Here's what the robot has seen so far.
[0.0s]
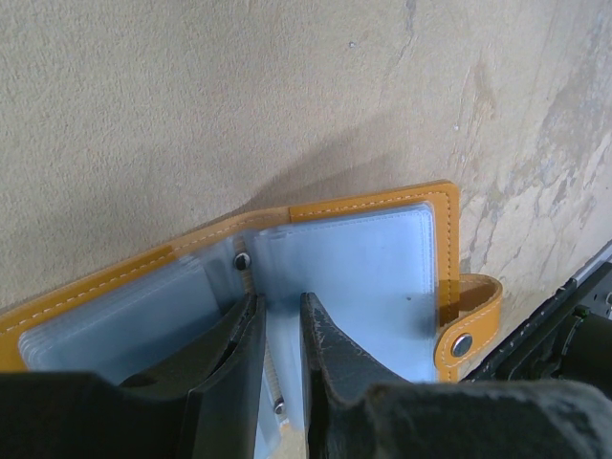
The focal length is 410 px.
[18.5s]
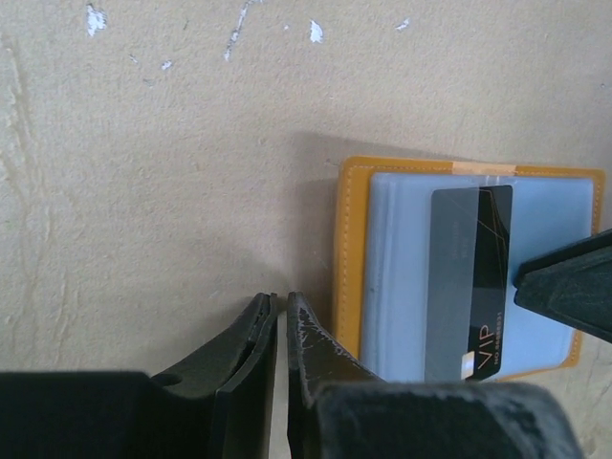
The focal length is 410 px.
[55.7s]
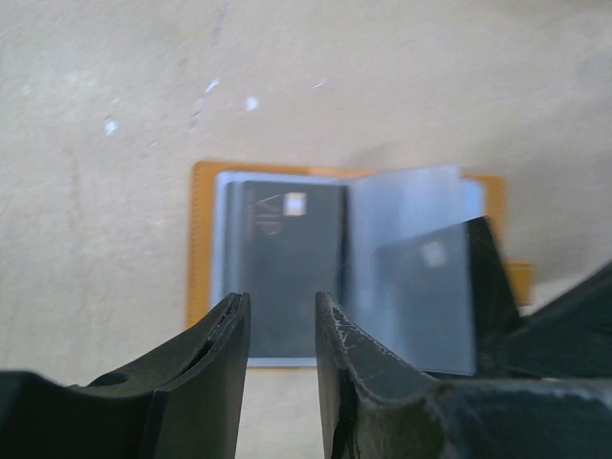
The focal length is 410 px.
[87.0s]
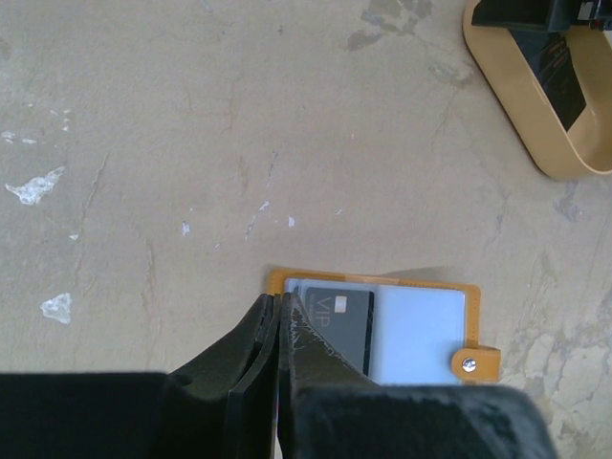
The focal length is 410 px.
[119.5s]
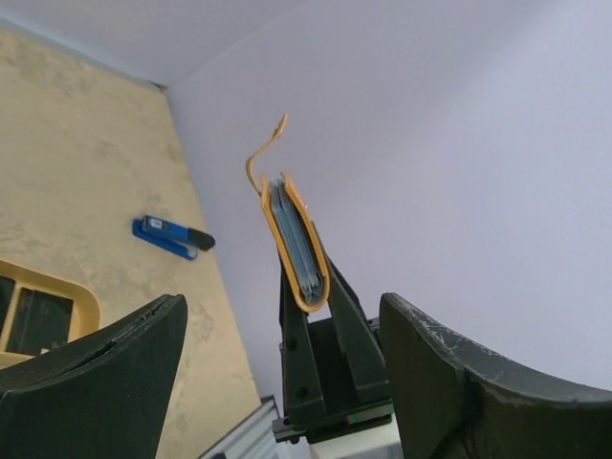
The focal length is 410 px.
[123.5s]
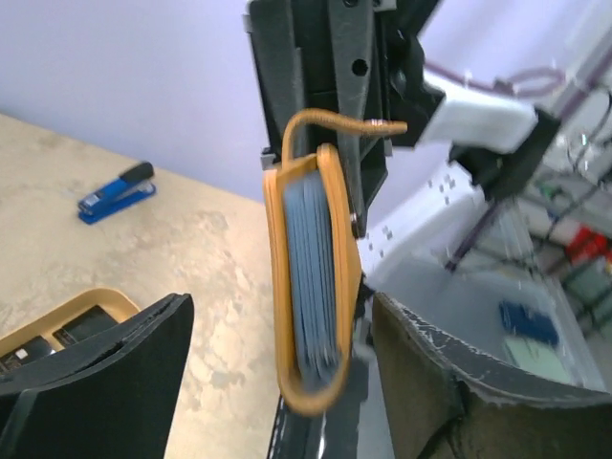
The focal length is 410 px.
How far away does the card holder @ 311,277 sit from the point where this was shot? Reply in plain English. Roughly 12cm.
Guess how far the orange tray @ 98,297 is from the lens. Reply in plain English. Approximately 56cm.
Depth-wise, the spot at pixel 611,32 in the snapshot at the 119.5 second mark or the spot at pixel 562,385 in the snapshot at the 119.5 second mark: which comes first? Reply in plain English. Going with the spot at pixel 562,385 in the snapshot at the 119.5 second mark.
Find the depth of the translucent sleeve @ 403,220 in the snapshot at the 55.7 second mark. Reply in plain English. Roughly 18cm.
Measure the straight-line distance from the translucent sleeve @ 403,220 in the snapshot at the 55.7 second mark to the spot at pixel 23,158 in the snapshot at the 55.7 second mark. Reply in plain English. I get 18cm.
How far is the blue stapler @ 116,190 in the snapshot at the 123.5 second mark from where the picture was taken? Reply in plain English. Its depth is about 70cm.
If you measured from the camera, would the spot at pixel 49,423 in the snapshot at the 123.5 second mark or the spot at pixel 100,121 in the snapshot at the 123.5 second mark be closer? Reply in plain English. The spot at pixel 49,423 in the snapshot at the 123.5 second mark is closer to the camera.
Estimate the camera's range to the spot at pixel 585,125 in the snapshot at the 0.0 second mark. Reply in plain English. Approximately 30cm.
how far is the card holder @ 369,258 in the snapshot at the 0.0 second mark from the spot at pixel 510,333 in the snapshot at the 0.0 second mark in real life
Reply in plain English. Roughly 23cm in a straight line.
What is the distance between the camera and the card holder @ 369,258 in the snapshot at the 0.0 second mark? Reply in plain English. The camera is 14cm from the card holder @ 369,258 in the snapshot at the 0.0 second mark.
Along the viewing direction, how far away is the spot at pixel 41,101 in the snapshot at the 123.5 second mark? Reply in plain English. 82cm from the camera.
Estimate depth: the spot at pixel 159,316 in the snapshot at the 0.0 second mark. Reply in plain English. 13cm.
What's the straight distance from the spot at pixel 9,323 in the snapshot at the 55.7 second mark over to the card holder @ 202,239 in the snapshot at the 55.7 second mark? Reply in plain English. Roughly 10cm.
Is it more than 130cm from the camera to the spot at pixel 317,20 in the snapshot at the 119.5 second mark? no
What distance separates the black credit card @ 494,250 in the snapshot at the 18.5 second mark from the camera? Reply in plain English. Roughly 17cm from the viewpoint.
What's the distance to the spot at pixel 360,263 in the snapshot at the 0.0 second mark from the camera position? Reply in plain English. I'd estimate 14cm.
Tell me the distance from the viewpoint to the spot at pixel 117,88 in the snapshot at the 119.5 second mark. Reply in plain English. Roughly 78cm from the viewpoint.
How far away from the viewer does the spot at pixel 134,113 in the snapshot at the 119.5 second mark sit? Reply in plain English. It's 80cm away.
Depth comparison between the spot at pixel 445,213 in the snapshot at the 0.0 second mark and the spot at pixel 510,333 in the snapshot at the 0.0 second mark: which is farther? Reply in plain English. The spot at pixel 510,333 in the snapshot at the 0.0 second mark sits farther back.
